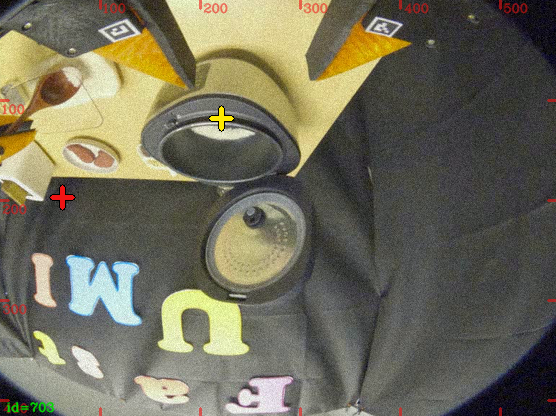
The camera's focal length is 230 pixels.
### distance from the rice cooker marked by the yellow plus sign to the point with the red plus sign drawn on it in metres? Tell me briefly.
Roughly 1.037m in a straight line.

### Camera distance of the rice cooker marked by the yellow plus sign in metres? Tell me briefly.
Estimated at 0.286m.

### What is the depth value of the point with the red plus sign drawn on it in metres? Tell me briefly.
Maybe 0.720m.

